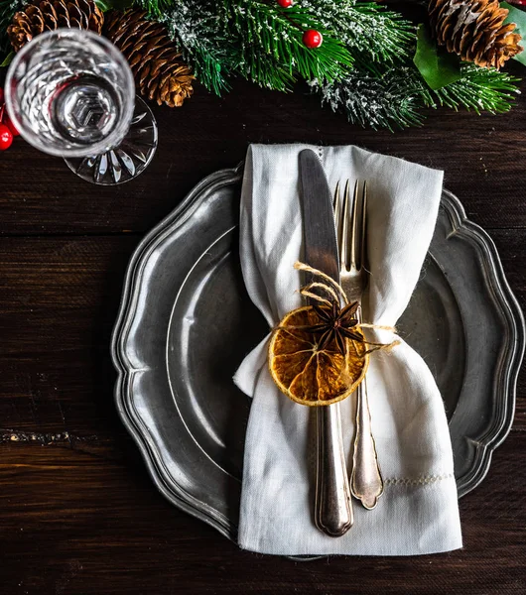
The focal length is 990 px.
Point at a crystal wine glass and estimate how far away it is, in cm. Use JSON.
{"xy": [80, 106], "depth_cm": 59.5}
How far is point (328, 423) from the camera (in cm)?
59.5
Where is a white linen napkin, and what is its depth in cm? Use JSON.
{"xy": [389, 374], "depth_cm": 61.0}
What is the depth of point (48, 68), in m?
0.579
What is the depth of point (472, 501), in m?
0.625
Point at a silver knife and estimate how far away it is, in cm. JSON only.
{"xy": [327, 416], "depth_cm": 59.6}
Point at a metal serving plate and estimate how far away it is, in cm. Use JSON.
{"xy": [225, 325], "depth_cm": 62.3}
